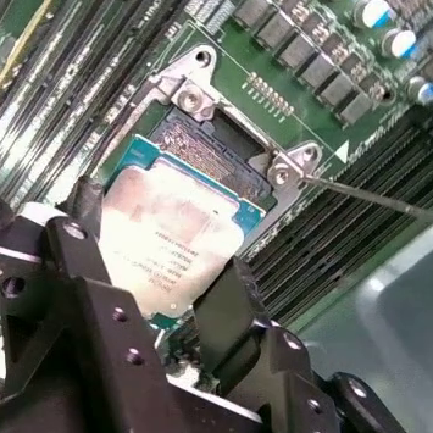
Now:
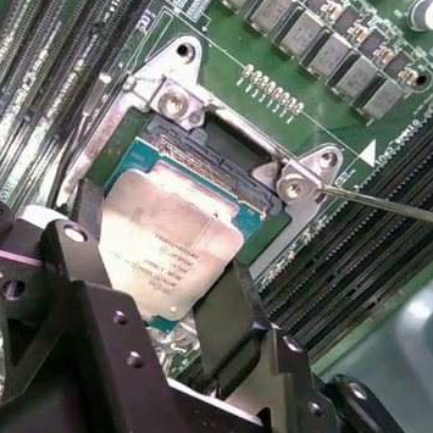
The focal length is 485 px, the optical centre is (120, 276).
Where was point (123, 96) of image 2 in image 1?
[149, 90]
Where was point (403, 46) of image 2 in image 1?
[374, 67]
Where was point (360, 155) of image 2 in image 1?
[336, 152]
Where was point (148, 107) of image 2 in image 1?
[168, 101]
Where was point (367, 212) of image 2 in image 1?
[339, 200]
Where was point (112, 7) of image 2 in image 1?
[146, 17]
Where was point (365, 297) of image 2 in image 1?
[332, 271]
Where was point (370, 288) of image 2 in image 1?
[337, 264]
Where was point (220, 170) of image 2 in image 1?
[222, 157]
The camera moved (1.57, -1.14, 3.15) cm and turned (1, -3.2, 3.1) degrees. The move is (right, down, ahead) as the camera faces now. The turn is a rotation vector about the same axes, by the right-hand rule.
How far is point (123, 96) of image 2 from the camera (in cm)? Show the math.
Match in image 1: (149, 90)
Lens distortion: small
Without the rotation = (149, 90) rotated by (-1, 3.2, -3.1) degrees = (166, 97)
Shift in x = 166 - 123 = 43 px
Pixels from centre = 166 - 120 = 46 px
Depth = (focal length * move right - pixels from centre * move ahead) / shift = (485 * 1.57 - 46 * 3.15) / 43 = (761.45 - 144.9) / 43 = 616.55 / 43 = 14.3 cm
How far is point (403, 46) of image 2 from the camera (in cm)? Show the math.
Match in image 1: (374, 67)
Lens distortion: small
Without the rotation = (374, 67) rotated by (-1, 3.2, -3.1) degrees = (396, 56)
Shift in y = 56 - 46 = 10 px
Pixels from centre = 56 - 276 = -220 px
Depth = (focal length * move down - pixels from centre * move ahead) / shift = (485 * (-1.14) - (-220) * 3.15) / 10 = (-552.9 - (-693)) / 10 = 140.1 / 10 = 14.0 cm
